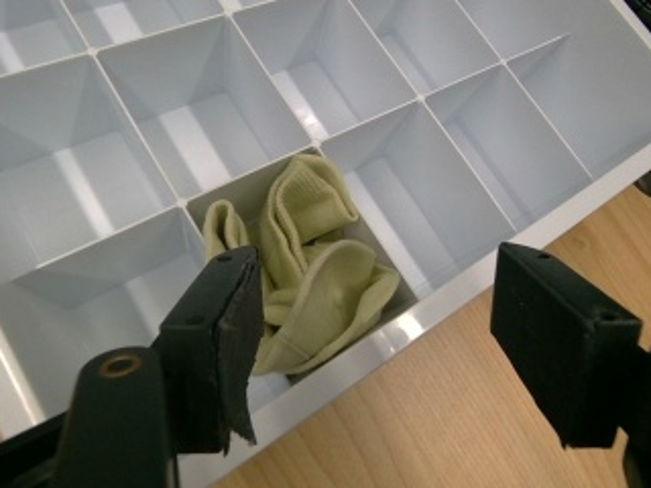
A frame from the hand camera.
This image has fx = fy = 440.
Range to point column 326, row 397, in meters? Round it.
0.12 meters
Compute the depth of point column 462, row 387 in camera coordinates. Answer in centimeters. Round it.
22 centimeters
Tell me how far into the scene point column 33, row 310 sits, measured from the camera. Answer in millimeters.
149 millimeters
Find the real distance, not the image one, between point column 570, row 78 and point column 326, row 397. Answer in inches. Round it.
9 inches
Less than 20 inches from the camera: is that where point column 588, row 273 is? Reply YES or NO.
YES
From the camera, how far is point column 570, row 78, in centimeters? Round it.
25 centimeters
